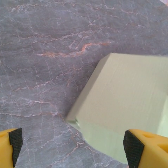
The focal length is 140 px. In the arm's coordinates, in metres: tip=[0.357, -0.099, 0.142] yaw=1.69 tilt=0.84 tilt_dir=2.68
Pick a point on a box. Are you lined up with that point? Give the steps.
Box: at (129, 101)
Spot straight below the gripper: (29, 124)
Gap right in the picture ≈ 0.107 m
Gap up in the picture ≈ 0.029 m
Picture right, in the arm's axes = (cos(yaw), sin(yaw)) = (cos(1.69), sin(1.69)) = (-0.119, 0.993)
Picture up, in the arm's axes = (-sin(yaw), cos(yaw)) = (-0.993, -0.119)
Move = gap right × picture right + gap up × picture up = 0.107 × (-0.119, 0.993) + 0.029 × (-0.993, -0.119) = (-0.042, 0.103) m
Target = tip + move = (0.357, -0.099) + (-0.042, 0.103) = (0.315, 0.004) m
Length of the move = √((-0.042)² + 0.103²) = 0.111 m
Lined up (within 0.02 m)? 0.111 ≥ 0.02, so no
